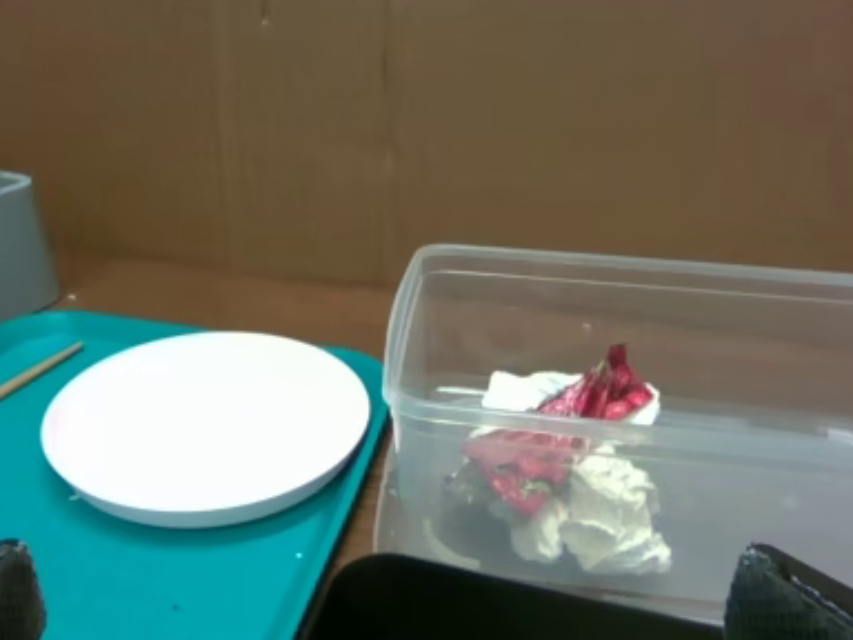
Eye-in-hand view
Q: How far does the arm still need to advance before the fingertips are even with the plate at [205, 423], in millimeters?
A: 296
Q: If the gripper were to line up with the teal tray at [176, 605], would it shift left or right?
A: left
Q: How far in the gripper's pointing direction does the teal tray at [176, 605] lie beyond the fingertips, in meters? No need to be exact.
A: 0.16
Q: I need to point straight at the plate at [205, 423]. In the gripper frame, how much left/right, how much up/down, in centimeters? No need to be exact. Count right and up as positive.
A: [-11, -17]
